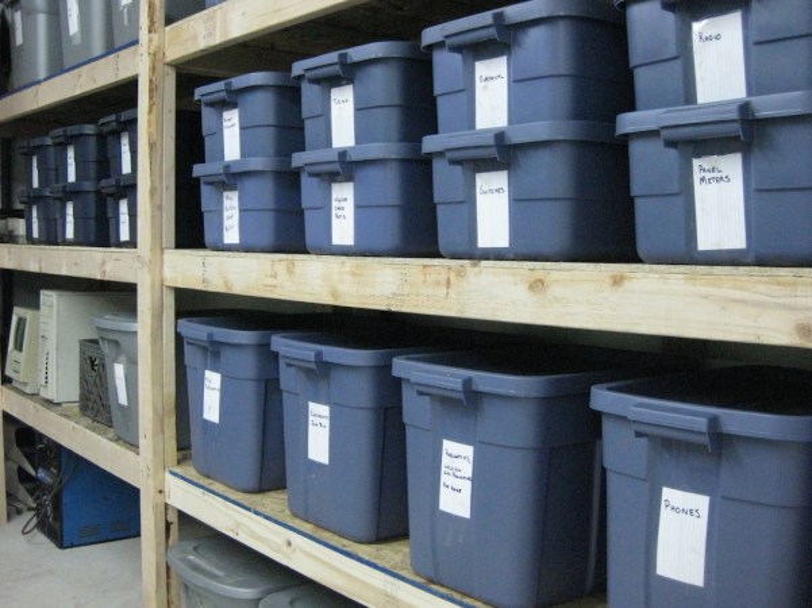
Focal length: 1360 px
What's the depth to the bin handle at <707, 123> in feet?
5.8 feet
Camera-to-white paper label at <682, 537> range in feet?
6.0 feet
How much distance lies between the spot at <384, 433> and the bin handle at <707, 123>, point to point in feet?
2.9 feet
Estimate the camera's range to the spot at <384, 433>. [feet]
7.8 feet
